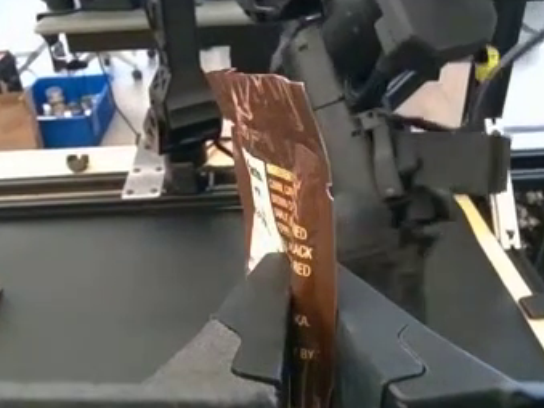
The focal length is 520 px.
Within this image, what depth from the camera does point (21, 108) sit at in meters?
2.23

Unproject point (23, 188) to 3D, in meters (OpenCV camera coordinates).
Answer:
(-0.342, -0.021, 0.695)

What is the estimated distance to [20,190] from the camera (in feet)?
2.28

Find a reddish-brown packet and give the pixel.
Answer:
(283, 206)

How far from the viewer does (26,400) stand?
34 millimetres

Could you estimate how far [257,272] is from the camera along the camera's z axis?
9.4 centimetres

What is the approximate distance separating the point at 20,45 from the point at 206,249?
4120 millimetres

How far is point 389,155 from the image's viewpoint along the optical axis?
29.2 centimetres

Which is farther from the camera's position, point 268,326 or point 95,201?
point 95,201

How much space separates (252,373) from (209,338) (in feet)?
0.04

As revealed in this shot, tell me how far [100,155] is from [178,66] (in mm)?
281

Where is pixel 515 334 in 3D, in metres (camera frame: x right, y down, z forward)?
(0.227, 0.122, 0.496)

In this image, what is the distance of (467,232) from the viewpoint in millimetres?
623

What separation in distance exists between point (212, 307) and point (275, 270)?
0.45m

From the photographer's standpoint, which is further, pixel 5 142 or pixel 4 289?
pixel 5 142

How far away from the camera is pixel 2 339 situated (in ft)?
1.63

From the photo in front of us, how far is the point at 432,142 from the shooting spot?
29.3 cm

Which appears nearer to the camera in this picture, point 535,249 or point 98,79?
point 535,249
